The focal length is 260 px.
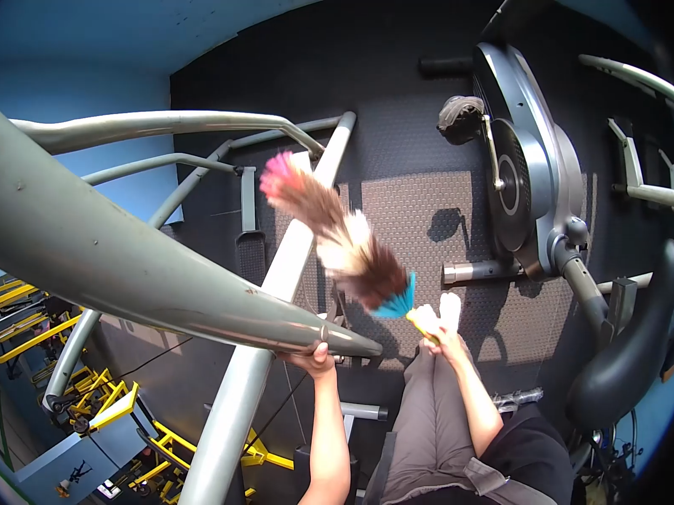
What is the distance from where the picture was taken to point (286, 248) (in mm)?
400

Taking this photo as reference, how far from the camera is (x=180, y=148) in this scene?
1.21 metres

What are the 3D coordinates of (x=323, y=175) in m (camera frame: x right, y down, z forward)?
(-0.029, -0.170, 0.555)

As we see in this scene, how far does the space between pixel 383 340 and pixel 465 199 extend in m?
0.67

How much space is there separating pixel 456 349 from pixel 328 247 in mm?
303

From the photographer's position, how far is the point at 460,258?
2.989 ft

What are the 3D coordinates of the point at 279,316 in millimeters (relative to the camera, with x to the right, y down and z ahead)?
(-44, 50, 195)

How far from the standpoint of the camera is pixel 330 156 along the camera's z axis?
2.002ft

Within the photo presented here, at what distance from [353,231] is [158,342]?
2019 millimetres

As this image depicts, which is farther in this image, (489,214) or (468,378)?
(489,214)

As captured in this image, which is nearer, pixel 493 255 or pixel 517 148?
pixel 517 148

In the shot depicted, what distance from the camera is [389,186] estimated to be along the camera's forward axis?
3.011ft

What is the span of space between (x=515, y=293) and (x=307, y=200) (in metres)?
0.95

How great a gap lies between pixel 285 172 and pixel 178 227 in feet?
3.91

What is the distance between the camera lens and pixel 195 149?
1211 mm

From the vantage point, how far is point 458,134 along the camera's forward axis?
20.84 inches

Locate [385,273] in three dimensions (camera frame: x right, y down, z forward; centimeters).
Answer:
(7.8, 3.3, 41.1)

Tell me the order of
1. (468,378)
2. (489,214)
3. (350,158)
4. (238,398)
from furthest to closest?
(350,158)
(489,214)
(468,378)
(238,398)

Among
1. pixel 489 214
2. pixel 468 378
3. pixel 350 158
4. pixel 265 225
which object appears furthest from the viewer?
pixel 265 225

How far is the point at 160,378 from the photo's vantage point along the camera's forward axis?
193.0cm

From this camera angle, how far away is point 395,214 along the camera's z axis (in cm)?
93.9

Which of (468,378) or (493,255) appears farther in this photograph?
(493,255)

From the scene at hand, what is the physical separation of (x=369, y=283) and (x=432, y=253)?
0.61 meters
